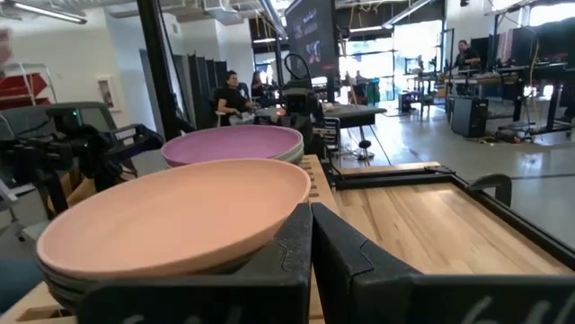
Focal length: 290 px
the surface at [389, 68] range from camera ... 554.5cm
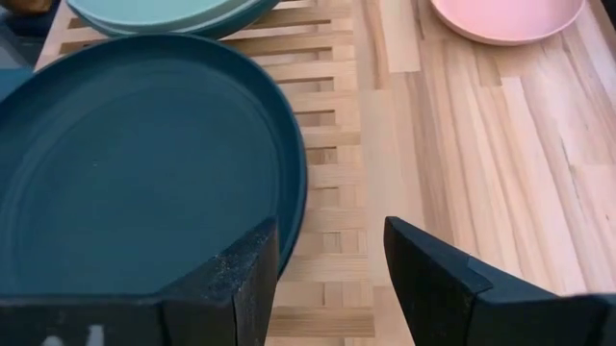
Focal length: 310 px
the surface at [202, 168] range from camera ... 18.2cm
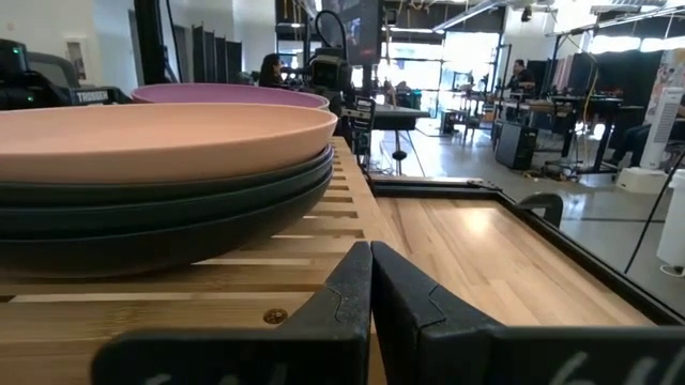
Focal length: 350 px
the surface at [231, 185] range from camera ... 13.0cm
